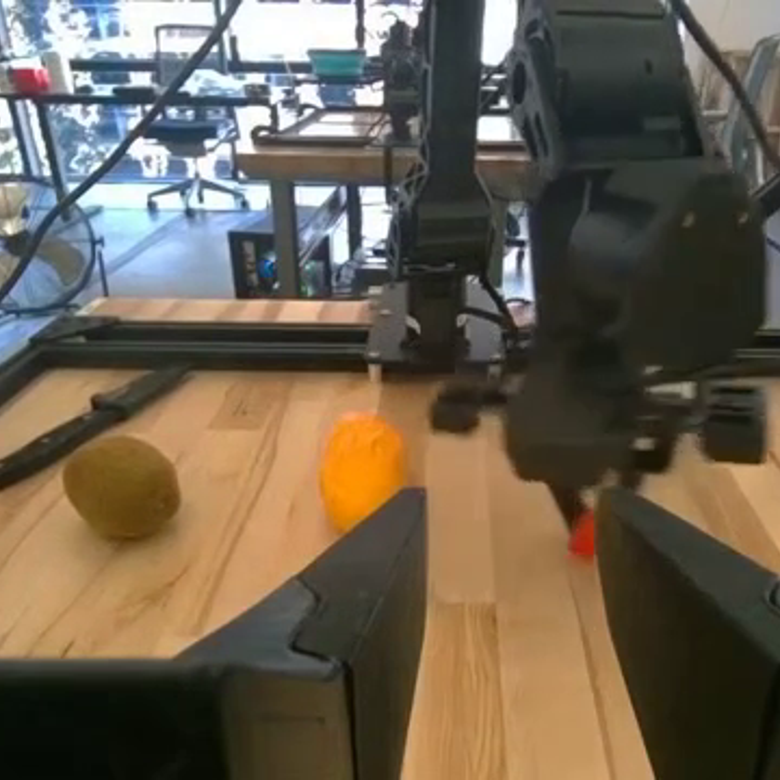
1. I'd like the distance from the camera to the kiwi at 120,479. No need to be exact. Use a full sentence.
Seen from the camera, the kiwi at 120,479 lies at a depth of 41 centimeters.
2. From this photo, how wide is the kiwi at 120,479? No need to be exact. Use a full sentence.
A grasp on the kiwi at 120,479 requires a jaw opening of about 7 centimeters.
